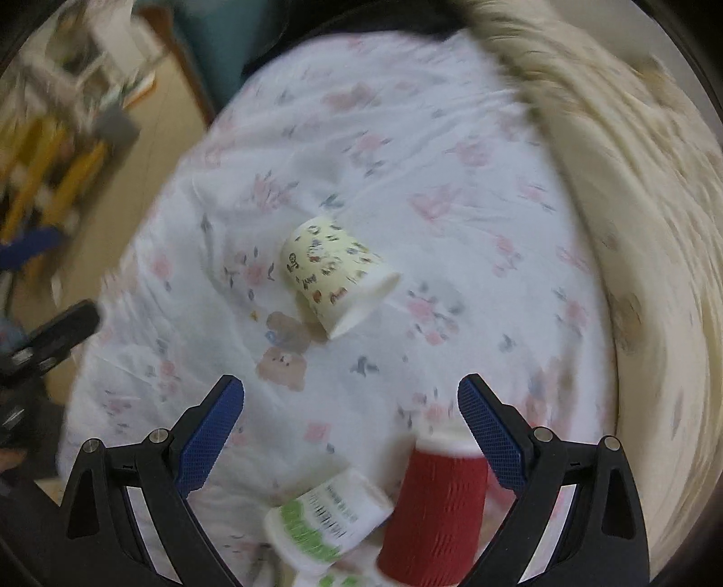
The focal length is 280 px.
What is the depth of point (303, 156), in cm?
24.9
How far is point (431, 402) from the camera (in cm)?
21.7
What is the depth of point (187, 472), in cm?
6.3
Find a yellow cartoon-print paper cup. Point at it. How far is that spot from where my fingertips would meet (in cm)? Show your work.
Where the fingertips would meet: at (352, 376), depth: about 12.9 cm
Yellow cartoon-print paper cup: at (345, 280), depth: about 17.2 cm
Ahead = object depth - fingertip depth = 17.2 - 12.9 = 4.3 cm
Right of the fingertips: about -0.4 cm
Down from the fingertips: about -4.9 cm
Straight-line distance = sqrt(ahead^2 + right^2 + down^2) = sqrt(4.3^2 + (-0.4)^2 + (-4.9)^2) = 6.5 cm
